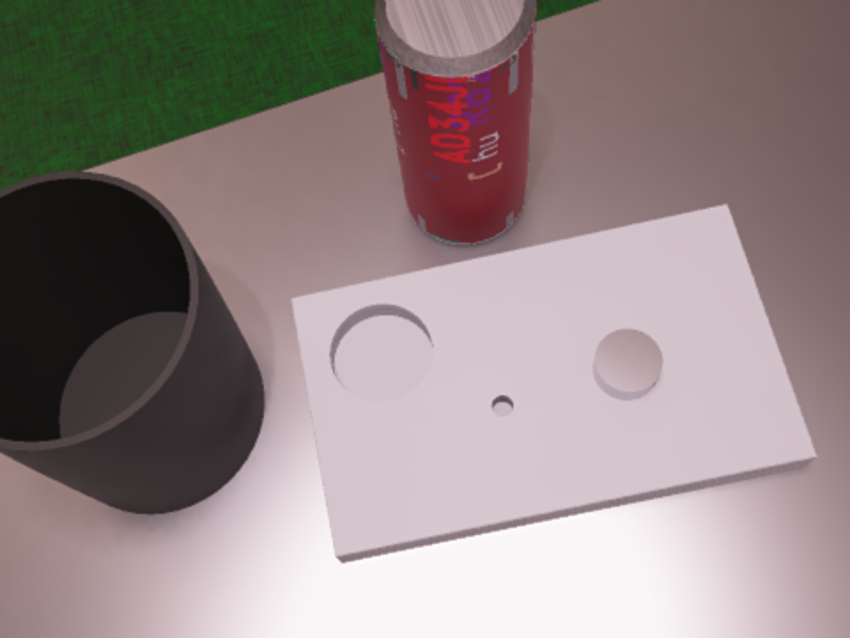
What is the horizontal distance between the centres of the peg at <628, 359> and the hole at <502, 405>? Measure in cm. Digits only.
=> 5
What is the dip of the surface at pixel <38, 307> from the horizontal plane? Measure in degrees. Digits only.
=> 88
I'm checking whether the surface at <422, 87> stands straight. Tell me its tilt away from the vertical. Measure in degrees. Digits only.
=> 0
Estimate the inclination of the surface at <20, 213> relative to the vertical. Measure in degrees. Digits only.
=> 1
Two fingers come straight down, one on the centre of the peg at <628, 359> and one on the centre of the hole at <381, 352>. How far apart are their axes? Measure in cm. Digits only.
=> 10
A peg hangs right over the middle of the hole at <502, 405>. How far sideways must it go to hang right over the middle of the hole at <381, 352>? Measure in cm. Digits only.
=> 5
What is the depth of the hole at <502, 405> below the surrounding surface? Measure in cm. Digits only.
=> 1
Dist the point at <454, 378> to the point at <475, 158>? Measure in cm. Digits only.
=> 9
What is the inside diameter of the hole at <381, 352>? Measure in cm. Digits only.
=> 4
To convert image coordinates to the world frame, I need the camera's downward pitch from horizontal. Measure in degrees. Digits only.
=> 68
